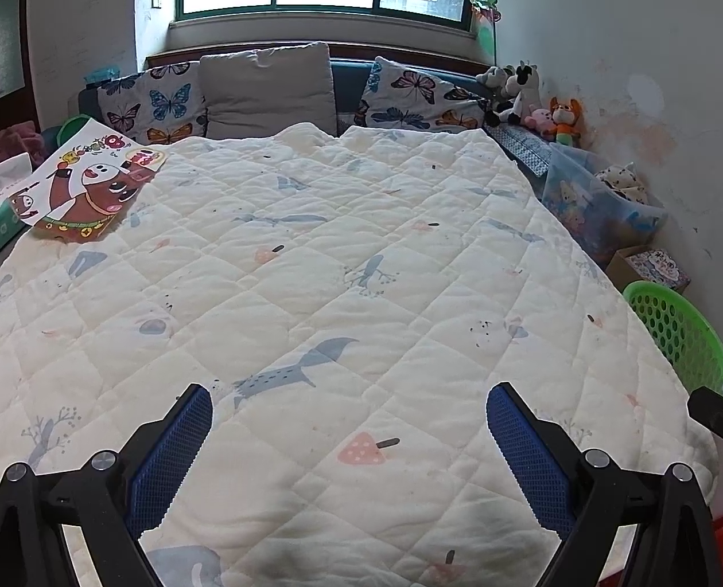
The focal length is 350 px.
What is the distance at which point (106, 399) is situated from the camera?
0.199m

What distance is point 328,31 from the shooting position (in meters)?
1.803

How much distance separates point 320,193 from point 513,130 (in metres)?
1.388

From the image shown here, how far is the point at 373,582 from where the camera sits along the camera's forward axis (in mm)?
143

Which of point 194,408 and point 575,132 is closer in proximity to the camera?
point 194,408

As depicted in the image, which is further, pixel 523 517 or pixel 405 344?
pixel 405 344

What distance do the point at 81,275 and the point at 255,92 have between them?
1.358 metres

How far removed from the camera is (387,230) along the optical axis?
386mm

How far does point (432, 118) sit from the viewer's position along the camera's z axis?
1.463 meters

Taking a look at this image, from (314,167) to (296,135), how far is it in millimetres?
121

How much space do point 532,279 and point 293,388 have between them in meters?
0.273

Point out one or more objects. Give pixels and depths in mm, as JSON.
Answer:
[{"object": "white quilt", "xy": [291, 272], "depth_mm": 320}, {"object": "cartoon picture sheet", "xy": [87, 192], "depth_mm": 370}]

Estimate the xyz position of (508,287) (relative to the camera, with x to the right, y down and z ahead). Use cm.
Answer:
(14.9, -0.6, 33.6)

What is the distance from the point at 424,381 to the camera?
247 mm

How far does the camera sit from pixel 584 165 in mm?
1118

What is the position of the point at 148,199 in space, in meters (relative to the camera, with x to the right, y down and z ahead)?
(-0.285, -0.127, 0.403)

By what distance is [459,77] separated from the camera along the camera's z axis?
5.060ft

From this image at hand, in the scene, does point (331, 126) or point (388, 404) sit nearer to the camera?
point (388, 404)
